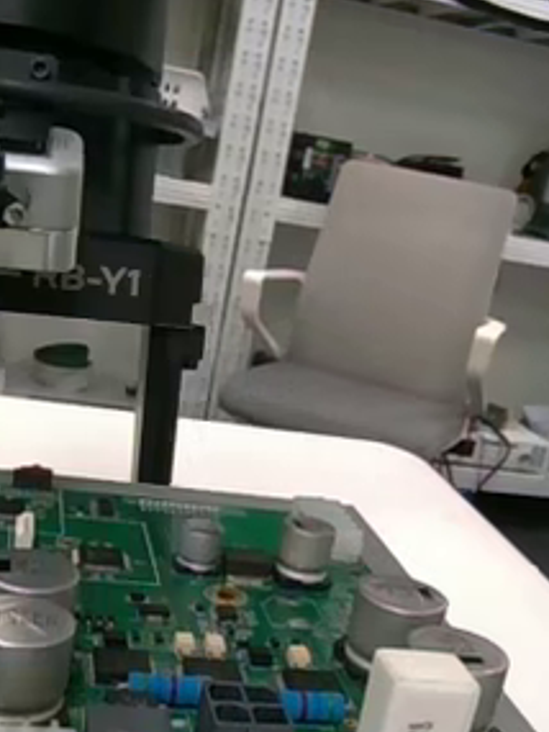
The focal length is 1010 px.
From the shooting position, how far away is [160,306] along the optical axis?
27.7 centimetres

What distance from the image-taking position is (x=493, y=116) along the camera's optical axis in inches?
131.23

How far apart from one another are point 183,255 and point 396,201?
2374mm

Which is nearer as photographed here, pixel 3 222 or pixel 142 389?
pixel 3 222

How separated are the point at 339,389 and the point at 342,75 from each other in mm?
1196

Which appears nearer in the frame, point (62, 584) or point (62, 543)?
point (62, 584)

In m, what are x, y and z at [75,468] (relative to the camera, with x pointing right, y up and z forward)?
(-0.145, -0.076, 0.726)

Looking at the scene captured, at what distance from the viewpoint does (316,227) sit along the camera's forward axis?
9.270 feet

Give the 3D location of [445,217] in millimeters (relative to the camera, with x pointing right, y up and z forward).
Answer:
(416, 358, 2539)

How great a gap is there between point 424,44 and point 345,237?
35.70 inches

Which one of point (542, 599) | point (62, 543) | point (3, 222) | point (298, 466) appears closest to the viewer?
point (3, 222)

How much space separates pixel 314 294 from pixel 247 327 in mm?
296

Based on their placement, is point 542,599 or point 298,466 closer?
point 542,599

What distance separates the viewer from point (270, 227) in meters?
2.849

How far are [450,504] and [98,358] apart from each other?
228.1 centimetres

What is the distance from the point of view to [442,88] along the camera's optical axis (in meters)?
3.262

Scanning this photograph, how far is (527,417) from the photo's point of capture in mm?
3391

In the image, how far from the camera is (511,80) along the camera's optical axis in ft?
10.882

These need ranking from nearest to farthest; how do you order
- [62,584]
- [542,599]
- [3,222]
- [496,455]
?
[62,584]
[3,222]
[542,599]
[496,455]

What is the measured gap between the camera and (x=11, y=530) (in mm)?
234

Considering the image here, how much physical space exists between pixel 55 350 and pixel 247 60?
3.124ft

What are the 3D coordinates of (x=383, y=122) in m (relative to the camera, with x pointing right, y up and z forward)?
(0.335, 0.746, 3.234)

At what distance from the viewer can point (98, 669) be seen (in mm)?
178
